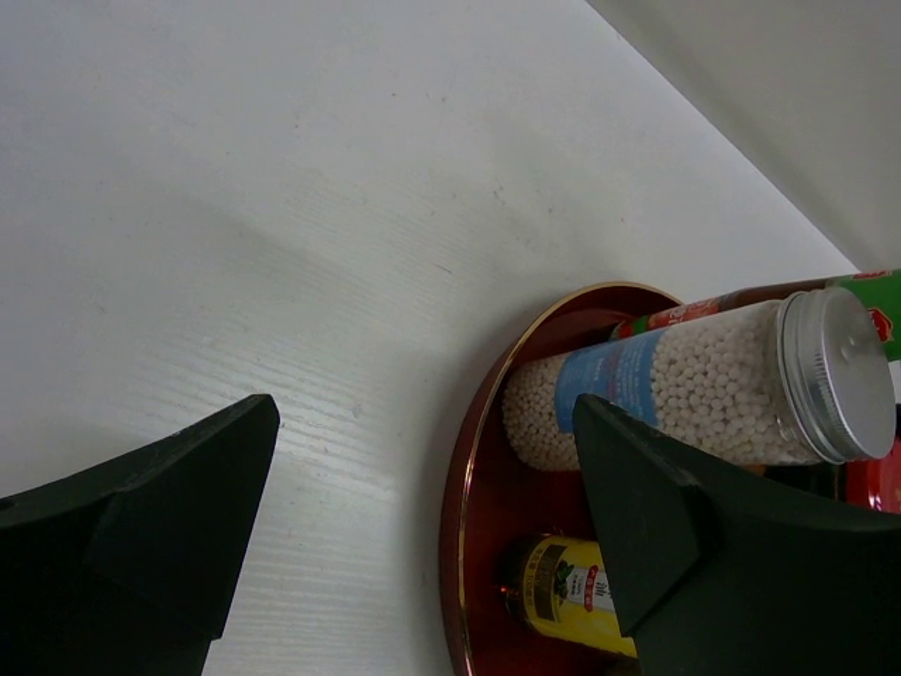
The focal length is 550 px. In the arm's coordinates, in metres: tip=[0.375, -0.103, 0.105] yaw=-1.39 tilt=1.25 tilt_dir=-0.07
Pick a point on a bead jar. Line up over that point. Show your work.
Bead jar: at (775, 380)
Spot straight below the gripper: (293, 440)
Gap right in the image ≈ 0.101 m
Gap up in the image ≈ 0.012 m
Image right, in the arm's axes = (cos(yaw), sin(yaw)) = (cos(-1.39), sin(-1.39)) = (0.180, -0.984)
Image up, in the arm's axes = (-sin(yaw), cos(yaw)) = (0.984, 0.180)
Move = gap right * image right + gap up * image up = 0.101 * (0.180, -0.984) + 0.012 * (0.984, 0.180) = (0.030, -0.097) m
Target = tip + move = (0.375, -0.103) + (0.030, -0.097) = (0.405, -0.200) m
Distance to move = sqrt(0.030^2 + (-0.097)^2) = 0.102 m
Already lined up (within 0.02 m)? 0.102 >= 0.02, so no
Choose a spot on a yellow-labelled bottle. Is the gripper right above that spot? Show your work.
Yellow-labelled bottle: at (555, 587)
Spot straight below the gripper: (293, 440)
Gap right in the image ≈ 0.103 m
Gap up in the image ≈ -0.059 m
Image right, in the arm's axes = (cos(yaw), sin(yaw)) = (cos(-1.39), sin(-1.39)) = (0.180, -0.984)
Image up, in the arm's axes = (-sin(yaw), cos(yaw)) = (0.984, 0.180)
Move = gap right * image right + gap up * image up = 0.103 * (0.180, -0.984) + (-0.059) * (0.984, 0.180) = (-0.040, -0.112) m
Target = tip + move = (0.375, -0.103) + (-0.040, -0.112) = (0.335, -0.215) m
Distance to move = sqrt((-0.040)^2 + (-0.112)^2) = 0.119 m
Lined up (within 0.02 m)? 0.119 >= 0.02, so no
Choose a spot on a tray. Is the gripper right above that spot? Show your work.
Tray: at (499, 500)
Spot straight below the gripper: (293, 440)
Gap right in the image ≈ 0.105 m
Gap up in the image ≈ -0.022 m
Image right, in the arm's axes = (cos(yaw), sin(yaw)) = (cos(-1.39), sin(-1.39)) = (0.180, -0.984)
Image up, in the arm's axes = (-sin(yaw), cos(yaw)) = (0.984, 0.180)
Move = gap right * image right + gap up * image up = 0.105 * (0.180, -0.984) + (-0.022) * (0.984, 0.180) = (-0.003, -0.107) m
Target = tip + move = (0.375, -0.103) + (-0.003, -0.107) = (0.372, -0.210) m
Distance to move = sqrt((-0.003)^2 + (-0.107)^2) = 0.107 m
Lined up (within 0.02 m)? 0.107 >= 0.02, so no
